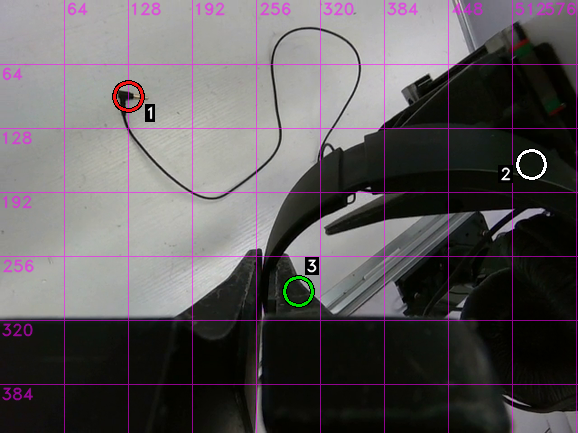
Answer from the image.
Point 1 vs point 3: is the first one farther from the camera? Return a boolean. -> true
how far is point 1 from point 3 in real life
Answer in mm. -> ~329 mm
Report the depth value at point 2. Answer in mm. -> ~80 mm
